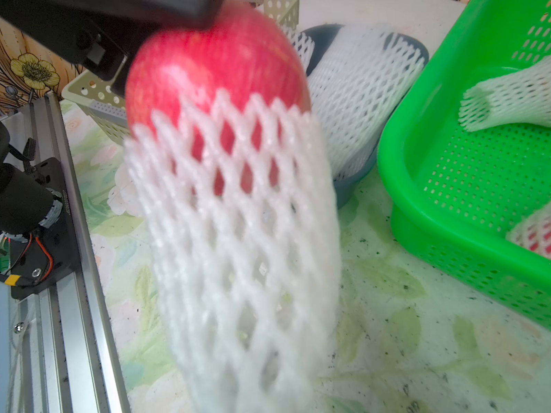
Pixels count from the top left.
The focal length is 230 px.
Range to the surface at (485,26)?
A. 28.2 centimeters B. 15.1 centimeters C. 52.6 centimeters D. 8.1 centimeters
A. 28.2 centimeters
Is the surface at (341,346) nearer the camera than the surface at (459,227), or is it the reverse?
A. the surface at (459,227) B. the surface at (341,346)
A. the surface at (459,227)
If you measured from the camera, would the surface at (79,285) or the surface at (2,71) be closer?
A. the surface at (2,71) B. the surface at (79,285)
B. the surface at (79,285)
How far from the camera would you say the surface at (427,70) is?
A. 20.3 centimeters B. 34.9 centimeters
A. 20.3 centimeters
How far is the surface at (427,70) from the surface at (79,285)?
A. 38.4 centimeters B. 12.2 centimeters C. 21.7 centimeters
A. 38.4 centimeters
